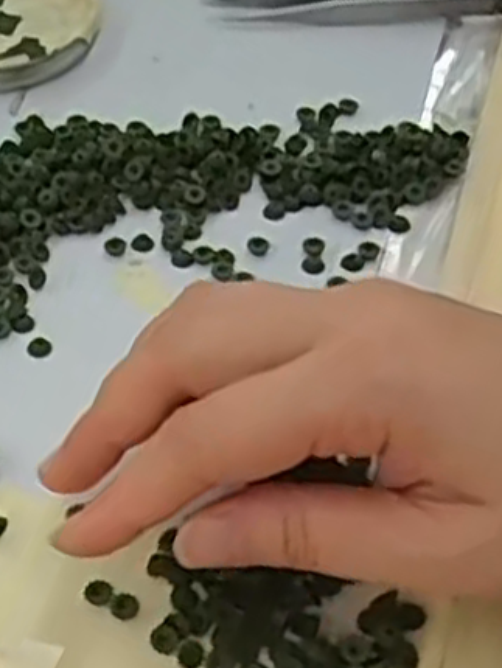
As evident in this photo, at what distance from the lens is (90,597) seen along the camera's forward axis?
0.252m

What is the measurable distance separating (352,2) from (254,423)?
0.882 ft

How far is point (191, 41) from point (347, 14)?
0.063 m

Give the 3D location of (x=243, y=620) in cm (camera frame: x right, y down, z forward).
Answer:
(-0.2, 7.1, 25.0)

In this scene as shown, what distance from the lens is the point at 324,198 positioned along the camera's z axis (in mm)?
363

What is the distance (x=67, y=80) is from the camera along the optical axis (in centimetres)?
40.0

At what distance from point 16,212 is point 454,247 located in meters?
0.144

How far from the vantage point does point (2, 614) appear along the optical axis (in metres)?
0.250

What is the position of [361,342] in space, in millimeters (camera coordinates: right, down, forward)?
(23, 2, 221)

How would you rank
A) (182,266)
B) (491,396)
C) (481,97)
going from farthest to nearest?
(481,97), (182,266), (491,396)

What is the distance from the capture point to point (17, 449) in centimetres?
28.2

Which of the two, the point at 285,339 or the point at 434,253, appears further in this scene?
the point at 434,253

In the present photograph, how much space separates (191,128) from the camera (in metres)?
0.380

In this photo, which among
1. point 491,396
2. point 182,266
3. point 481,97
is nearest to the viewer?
point 491,396

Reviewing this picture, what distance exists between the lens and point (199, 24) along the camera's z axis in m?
0.432

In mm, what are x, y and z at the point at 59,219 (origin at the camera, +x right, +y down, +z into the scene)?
(-63, -37, 345)

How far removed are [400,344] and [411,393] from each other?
1.1 centimetres

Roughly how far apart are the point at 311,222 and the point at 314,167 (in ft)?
0.078

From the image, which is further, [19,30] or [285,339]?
[19,30]

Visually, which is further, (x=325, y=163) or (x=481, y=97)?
(x=481, y=97)

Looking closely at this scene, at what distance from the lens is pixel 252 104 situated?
1.316 feet

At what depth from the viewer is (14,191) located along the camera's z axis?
348 mm

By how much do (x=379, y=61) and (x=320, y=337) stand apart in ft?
0.725
